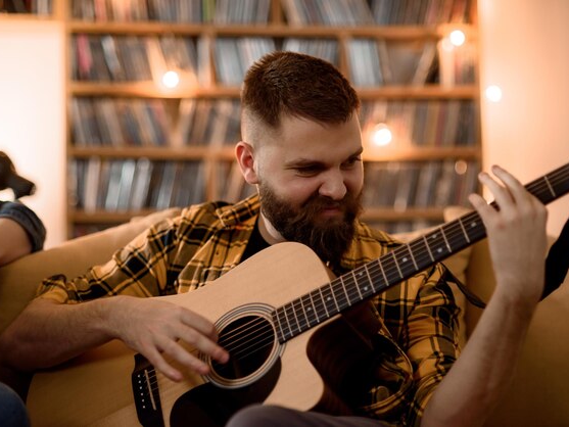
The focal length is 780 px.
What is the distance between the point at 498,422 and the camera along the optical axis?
1546 mm

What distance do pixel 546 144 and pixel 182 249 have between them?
5.41ft

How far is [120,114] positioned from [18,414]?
2680 mm

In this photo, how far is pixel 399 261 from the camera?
112 cm

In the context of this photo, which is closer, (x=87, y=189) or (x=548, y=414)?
(x=548, y=414)

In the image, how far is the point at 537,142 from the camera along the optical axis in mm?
2872

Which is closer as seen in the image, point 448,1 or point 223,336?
point 223,336

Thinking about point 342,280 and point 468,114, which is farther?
point 468,114

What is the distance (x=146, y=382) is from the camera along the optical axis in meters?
1.35

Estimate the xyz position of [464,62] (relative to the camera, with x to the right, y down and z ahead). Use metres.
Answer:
(0.88, -0.74, 3.83)

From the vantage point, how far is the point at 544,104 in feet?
9.14

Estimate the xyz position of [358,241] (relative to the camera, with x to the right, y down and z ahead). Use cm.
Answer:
(14, 6, 154)

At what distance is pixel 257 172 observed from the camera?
1538mm

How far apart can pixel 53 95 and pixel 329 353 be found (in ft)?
10.5

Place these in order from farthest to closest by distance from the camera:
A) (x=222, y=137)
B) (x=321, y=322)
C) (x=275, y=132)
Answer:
(x=222, y=137), (x=275, y=132), (x=321, y=322)

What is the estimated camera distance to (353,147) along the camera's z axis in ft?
4.60

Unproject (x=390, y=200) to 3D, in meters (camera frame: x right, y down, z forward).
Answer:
(0.52, -0.06, 3.82)

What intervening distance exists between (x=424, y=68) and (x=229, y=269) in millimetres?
2600

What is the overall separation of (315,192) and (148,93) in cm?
249

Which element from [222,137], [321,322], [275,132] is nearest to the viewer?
[321,322]

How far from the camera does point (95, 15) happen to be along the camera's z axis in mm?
3757

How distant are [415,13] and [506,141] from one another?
875mm

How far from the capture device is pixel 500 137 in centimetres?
350
